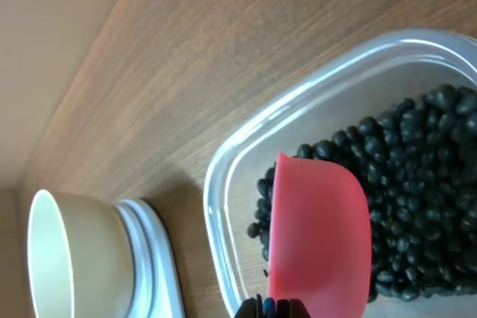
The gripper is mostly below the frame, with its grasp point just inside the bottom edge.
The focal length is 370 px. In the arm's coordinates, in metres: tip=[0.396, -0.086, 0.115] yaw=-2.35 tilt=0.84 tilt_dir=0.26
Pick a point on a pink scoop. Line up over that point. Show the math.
Pink scoop: pixel (319, 261)
Going straight down, the gripper lands at: (341, 288)
Error right in the picture ≈ -0.005 m
Error up in the picture ≈ 0.008 m
Picture right, in the arm's axes = (cos(yaw), sin(yaw)) = (cos(-2.35), sin(-2.35)) = (-0.703, -0.711)
Picture up, in the arm's axes = (-sin(yaw), cos(yaw)) = (0.711, -0.703)
Move = error right × picture right + error up × picture up = -0.005 × (-0.703, -0.711) + 0.008 × (0.711, -0.703) = (0.009, -0.002) m
New position = tip + move = (0.396, -0.086) + (0.009, -0.002) = (0.405, -0.088) m
Distance to move = √(0.009² + (-0.002)²) = 0.009 m
Lined up before the move (within 0.02 m)? 0.009 < 0.02, so yes
